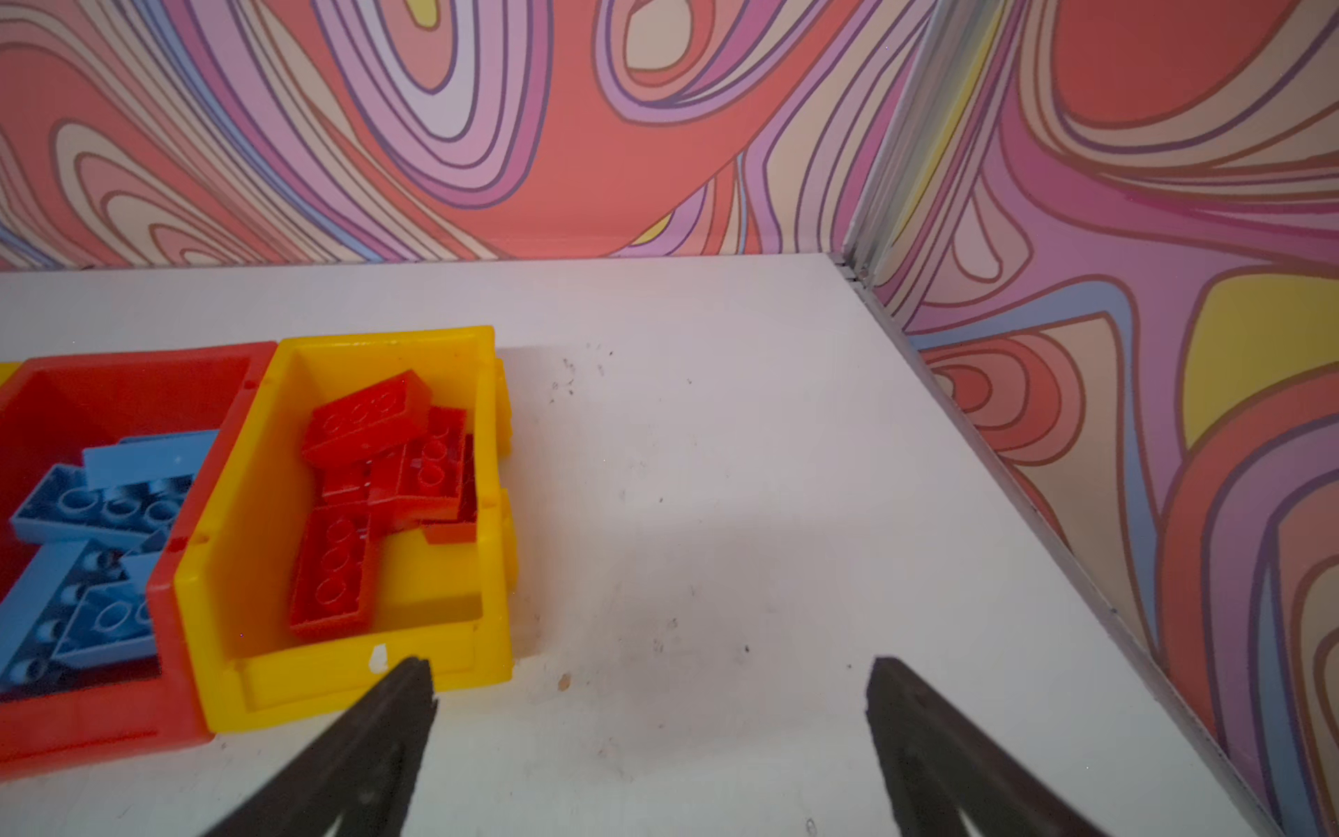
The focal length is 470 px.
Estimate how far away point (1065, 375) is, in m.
0.36
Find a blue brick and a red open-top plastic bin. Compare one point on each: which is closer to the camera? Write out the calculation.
Blue brick: at (109, 635), depth ≈ 22.5 cm
Red open-top plastic bin: at (100, 396), depth ≈ 26.2 cm
Compare the depths: 22.5 < 26.2
Answer: blue brick
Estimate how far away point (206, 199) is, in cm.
44.3
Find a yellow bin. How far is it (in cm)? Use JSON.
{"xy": [267, 681], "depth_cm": 19.3}
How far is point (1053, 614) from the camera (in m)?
0.28
